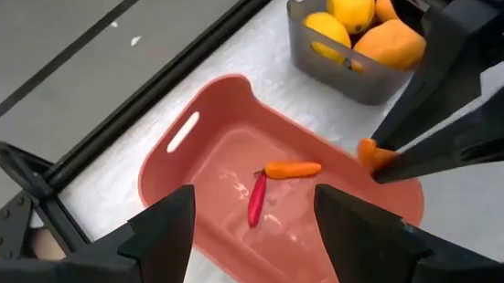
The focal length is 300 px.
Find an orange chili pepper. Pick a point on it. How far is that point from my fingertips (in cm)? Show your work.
Where the fingertips would meet: pixel (255, 203), depth ≈ 11.0 cm
Orange chili pepper: pixel (279, 170), depth ≈ 30.1 cm
Ahead = object depth - fingertip depth = 30.1 - 11.0 = 19.1 cm
Right of the fingertips ≈ 4.2 cm
Down from the fingertips ≈ -0.1 cm
Total distance = sqrt(ahead^2 + right^2 + down^2) = sqrt(19.1^2 + 4.2^2 + (-0.1)^2) = 19.6 cm
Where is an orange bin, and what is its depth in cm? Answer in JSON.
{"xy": [272, 255], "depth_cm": 28.7}
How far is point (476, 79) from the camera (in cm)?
14.9
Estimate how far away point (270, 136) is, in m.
0.32
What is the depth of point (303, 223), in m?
0.29
